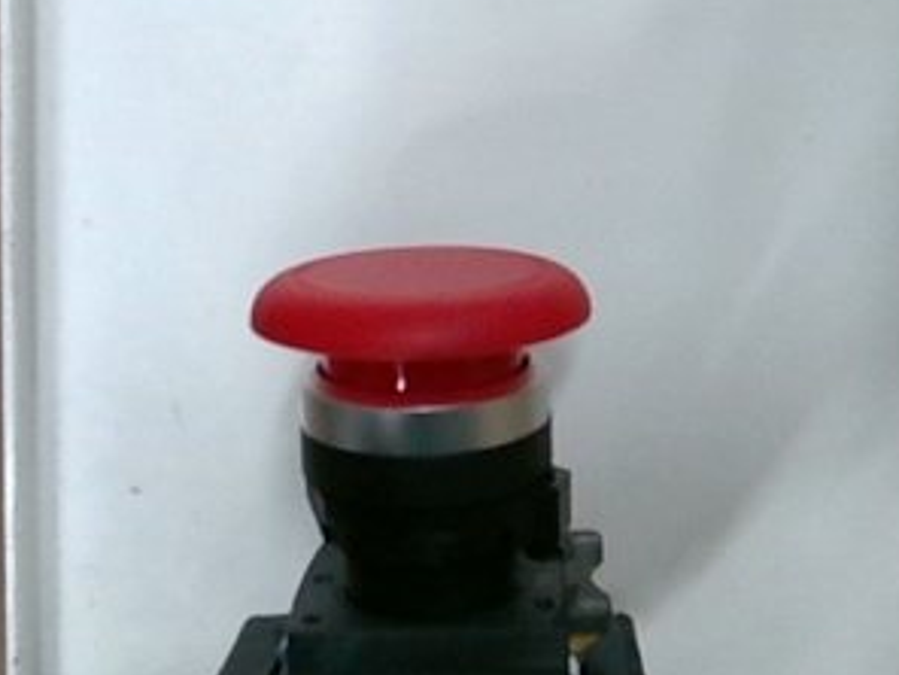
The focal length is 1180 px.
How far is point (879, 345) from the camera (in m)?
0.201
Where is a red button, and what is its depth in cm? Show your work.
Position in the image: (417, 326)
Opposite edges: (253, 326), (578, 326)
Apparent size = 578 - 253 = 325 px
Physical size ~ 3.7 cm
Depth = focal length * physical size / apparent size = 1180 * 3.7 / 325 = 13.4 cm
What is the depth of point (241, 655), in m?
0.147
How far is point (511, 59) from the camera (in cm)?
18.9
